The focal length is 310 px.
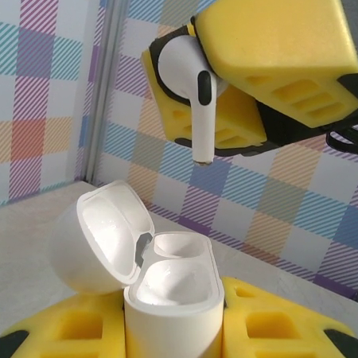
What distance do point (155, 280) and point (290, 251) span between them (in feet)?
2.368

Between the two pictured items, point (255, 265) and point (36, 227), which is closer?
point (36, 227)

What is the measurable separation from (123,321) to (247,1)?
0.075 metres

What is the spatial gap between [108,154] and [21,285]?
48.8 centimetres

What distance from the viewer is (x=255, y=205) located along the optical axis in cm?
74.0

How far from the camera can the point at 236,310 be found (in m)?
0.067

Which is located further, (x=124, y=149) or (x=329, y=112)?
(x=124, y=149)

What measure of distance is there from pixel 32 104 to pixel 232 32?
67.3 centimetres

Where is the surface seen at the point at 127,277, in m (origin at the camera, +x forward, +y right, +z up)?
(0.066, -0.011, -0.021)

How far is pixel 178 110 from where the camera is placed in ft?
0.300

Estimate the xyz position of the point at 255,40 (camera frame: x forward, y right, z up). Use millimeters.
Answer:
(71, 17, 31)

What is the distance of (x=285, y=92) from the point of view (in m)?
0.086

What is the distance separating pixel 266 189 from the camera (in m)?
0.721

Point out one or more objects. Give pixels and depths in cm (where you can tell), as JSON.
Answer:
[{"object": "lid", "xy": [102, 238]}, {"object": "charging case", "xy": [174, 306], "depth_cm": 5.9}]

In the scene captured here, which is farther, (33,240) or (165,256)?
(33,240)

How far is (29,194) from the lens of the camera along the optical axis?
0.726m

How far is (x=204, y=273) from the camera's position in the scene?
72 mm

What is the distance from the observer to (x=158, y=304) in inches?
2.47
